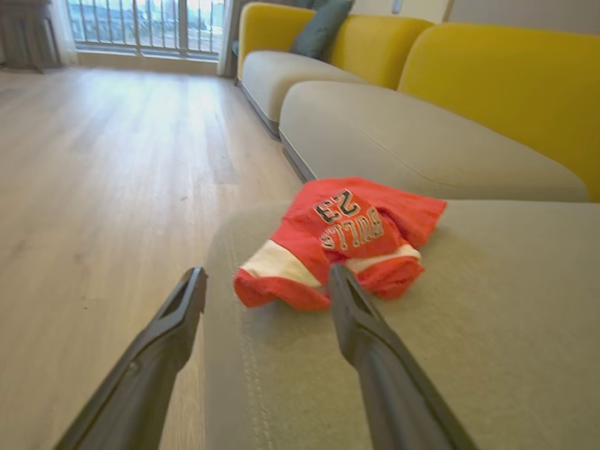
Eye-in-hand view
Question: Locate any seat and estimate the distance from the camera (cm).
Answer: (490,338), 26.4 cm

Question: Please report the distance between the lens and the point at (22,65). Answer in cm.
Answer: approximately 249.6 cm

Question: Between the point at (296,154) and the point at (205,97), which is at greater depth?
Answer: the point at (205,97)

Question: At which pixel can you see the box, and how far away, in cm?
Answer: no box visible

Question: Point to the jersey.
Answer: (339,244)

